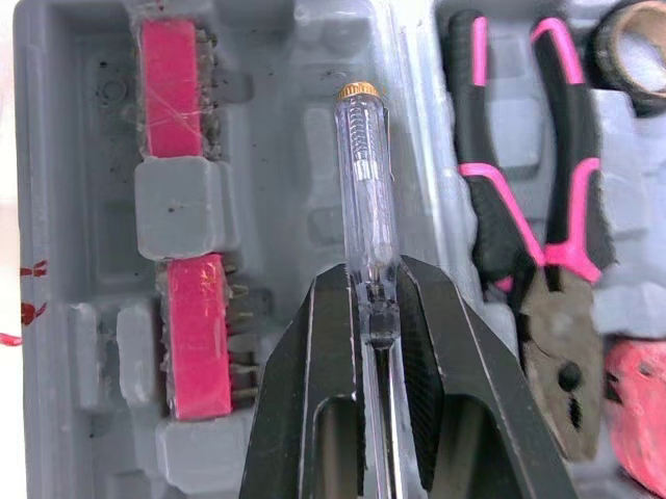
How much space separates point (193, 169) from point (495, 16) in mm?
124

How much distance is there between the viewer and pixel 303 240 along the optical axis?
0.131 m

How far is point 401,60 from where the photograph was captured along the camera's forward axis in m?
0.134

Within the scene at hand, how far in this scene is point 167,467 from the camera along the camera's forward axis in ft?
0.379

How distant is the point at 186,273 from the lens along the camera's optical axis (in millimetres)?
118

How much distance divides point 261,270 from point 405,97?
73 mm

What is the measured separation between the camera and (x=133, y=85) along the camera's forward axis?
0.132 m

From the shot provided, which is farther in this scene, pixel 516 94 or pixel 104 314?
pixel 516 94

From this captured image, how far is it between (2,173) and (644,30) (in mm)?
238

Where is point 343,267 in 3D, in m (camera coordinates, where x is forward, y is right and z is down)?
(0.095, 0.002, 0.004)

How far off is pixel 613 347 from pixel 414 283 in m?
0.108

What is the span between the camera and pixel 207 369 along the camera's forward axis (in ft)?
0.381

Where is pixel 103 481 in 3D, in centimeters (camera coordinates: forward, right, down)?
(11.7, -6.8, 6.8)

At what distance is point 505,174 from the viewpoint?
0.463 feet

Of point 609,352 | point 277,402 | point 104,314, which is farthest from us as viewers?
point 609,352

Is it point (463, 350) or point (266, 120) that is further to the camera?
point (266, 120)

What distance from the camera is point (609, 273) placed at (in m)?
0.147
